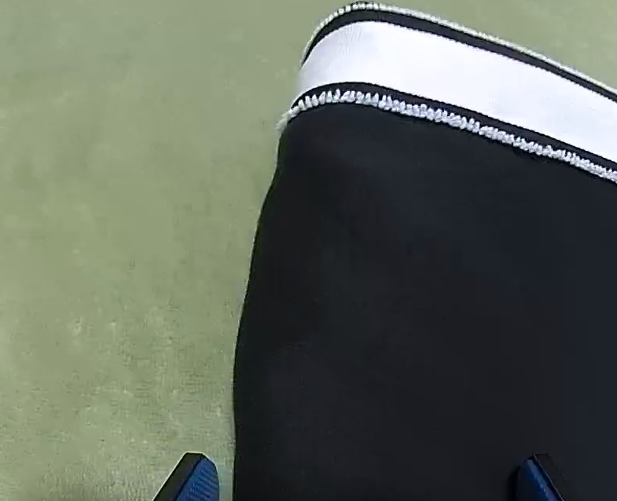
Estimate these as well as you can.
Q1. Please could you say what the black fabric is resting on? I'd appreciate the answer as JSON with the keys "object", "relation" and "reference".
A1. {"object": "black fabric", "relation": "on", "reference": "green surface"}

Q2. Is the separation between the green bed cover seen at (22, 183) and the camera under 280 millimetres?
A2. yes

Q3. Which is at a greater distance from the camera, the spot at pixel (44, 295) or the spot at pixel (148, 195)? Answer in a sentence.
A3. It's the spot at pixel (148, 195).

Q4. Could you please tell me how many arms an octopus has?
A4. An octopus has eight arms.

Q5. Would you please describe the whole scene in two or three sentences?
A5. A piece of black fabric with a white band and pale stitching along its upper edge lies on a soft-looking green surface. The fabric fills much of the right side of the view and continues out of frame. Two dark fingertips with blue pads can be seen at the bottom edge.

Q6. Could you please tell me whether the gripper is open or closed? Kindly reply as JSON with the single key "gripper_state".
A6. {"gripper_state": "open"}

